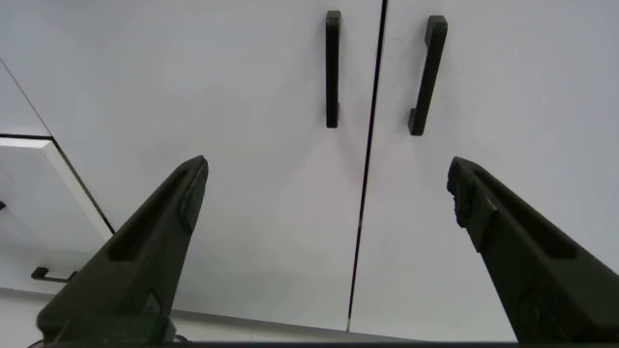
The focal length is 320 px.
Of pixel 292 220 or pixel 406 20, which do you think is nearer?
pixel 406 20

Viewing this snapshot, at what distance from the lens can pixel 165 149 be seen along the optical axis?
0.386 metres

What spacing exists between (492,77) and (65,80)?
1.425 feet

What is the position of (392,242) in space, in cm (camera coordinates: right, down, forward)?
(11.5, 9.3, 42.9)

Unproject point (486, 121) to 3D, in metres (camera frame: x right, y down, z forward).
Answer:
(0.175, -0.052, 0.305)

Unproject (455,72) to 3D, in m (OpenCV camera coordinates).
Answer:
(0.132, -0.092, 0.280)

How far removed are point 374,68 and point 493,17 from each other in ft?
0.328

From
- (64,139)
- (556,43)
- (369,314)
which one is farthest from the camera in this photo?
(369,314)

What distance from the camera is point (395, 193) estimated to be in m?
0.379

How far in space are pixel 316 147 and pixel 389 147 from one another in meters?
0.080

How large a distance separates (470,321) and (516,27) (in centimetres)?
45.4

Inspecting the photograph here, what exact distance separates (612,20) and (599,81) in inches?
2.01

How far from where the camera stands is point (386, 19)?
0.864 feet

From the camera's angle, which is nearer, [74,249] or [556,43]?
[556,43]

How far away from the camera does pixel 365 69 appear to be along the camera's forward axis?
29.1 cm

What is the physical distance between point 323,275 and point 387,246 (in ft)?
0.413

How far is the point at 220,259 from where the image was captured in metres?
0.523

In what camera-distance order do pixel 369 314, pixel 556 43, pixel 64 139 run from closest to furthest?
pixel 556 43 → pixel 64 139 → pixel 369 314

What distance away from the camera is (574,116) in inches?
11.40

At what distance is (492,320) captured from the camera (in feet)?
1.639

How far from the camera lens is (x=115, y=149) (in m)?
0.397

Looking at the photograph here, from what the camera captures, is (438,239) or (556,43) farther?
(438,239)

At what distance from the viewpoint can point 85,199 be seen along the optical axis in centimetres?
47.1
